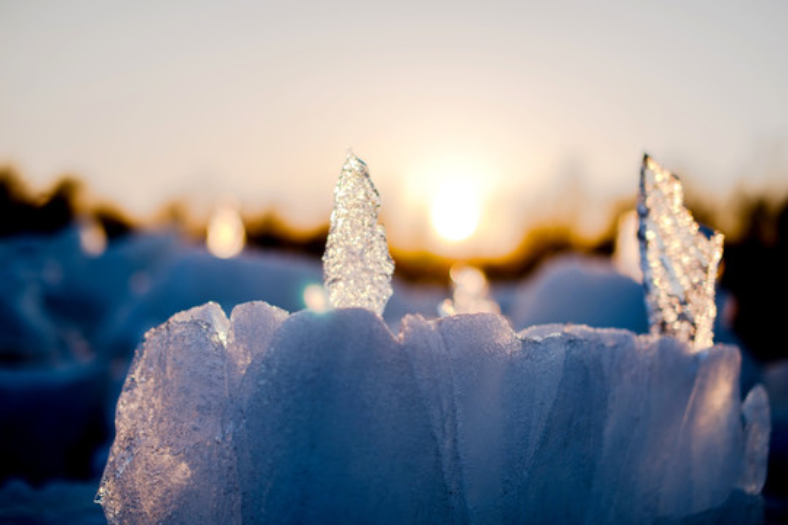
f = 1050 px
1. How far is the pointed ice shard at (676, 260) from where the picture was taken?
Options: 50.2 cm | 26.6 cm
50.2 cm
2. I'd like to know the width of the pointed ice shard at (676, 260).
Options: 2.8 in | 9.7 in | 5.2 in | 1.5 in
1.5 in
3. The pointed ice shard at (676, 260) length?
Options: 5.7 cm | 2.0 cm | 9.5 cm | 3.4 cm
9.5 cm
